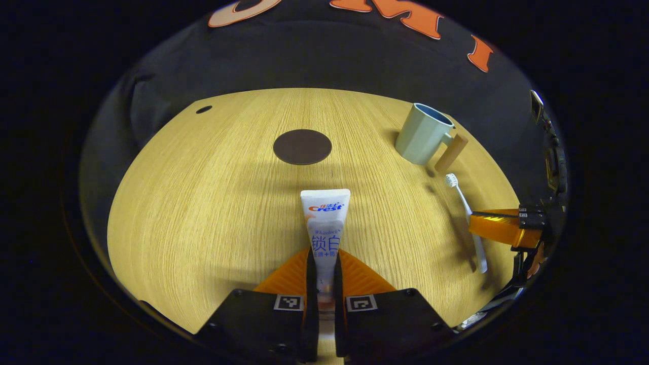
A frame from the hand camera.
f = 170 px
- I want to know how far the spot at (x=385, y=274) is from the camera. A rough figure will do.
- 14 cm
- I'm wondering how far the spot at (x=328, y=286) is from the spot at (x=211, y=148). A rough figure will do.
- 30 cm
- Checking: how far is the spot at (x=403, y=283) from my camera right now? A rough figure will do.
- 14 cm
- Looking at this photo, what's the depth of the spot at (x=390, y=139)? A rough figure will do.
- 30 cm
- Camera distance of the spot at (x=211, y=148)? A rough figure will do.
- 24 cm
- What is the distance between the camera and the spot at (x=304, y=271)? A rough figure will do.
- 10 cm
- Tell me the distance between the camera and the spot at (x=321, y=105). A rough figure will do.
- 36 cm
